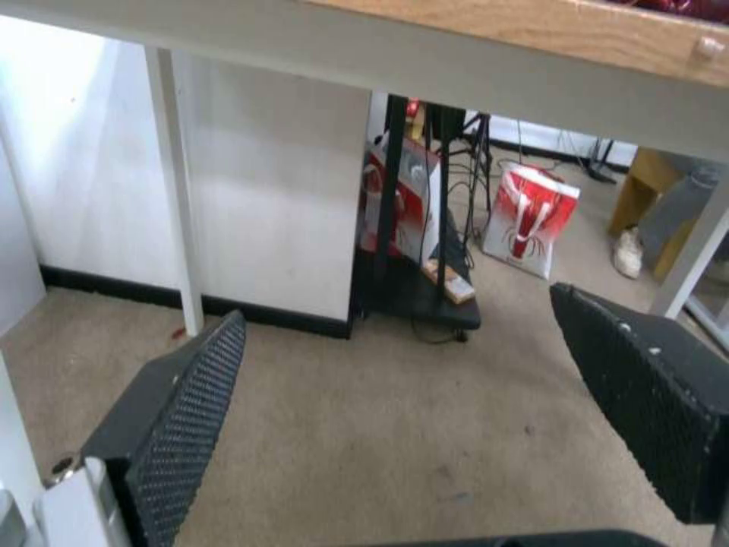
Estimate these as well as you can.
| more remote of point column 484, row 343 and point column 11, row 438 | Point column 484, row 343 |
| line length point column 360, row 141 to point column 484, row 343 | 0.647 m |
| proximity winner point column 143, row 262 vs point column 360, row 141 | Point column 360, row 141 |
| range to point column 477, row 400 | 1.020 m |
